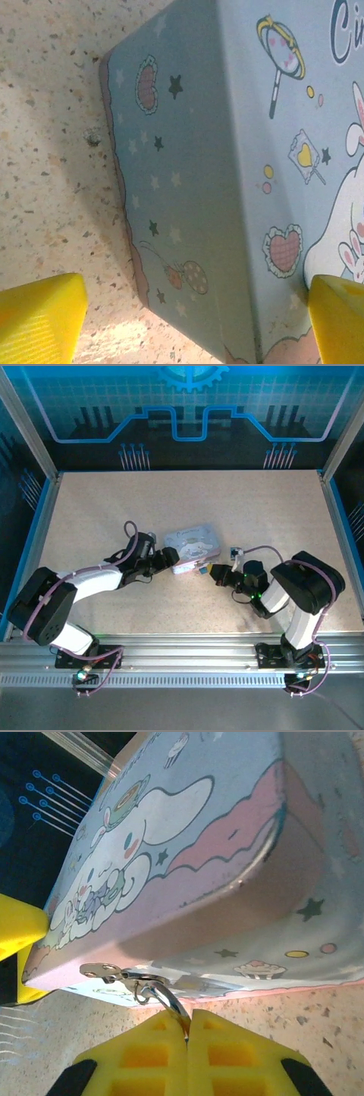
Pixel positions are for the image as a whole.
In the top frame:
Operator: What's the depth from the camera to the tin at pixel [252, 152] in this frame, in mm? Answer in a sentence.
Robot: Judging by eye, the tin at pixel [252, 152] is 75 mm from the camera.
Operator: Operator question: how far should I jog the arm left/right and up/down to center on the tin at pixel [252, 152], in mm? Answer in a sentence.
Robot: The in-plane displacement between the gripper axis and the tin at pixel [252, 152] amounts to 14 mm right and 45 mm up.
